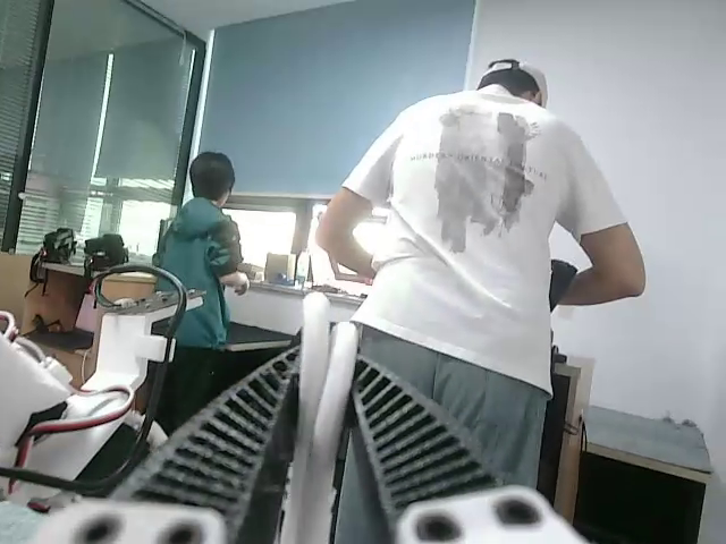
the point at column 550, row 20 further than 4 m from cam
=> No
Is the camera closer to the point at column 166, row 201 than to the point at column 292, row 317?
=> No
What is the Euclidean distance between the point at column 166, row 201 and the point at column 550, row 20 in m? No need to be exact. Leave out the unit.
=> 2.3
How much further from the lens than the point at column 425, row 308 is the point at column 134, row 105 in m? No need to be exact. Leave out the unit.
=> 2.3
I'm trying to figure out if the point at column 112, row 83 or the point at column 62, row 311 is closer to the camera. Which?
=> point at column 62, row 311
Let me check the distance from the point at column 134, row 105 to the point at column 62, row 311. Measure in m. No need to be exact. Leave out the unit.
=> 1.5
